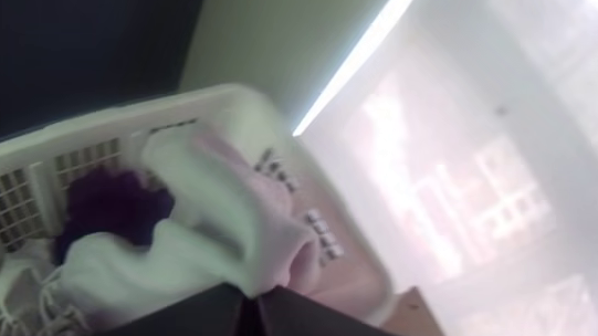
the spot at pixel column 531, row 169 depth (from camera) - 54 centimeters
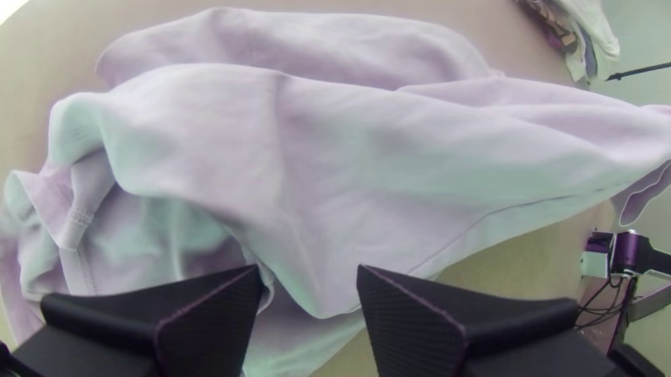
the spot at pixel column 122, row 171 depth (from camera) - 9 centimeters
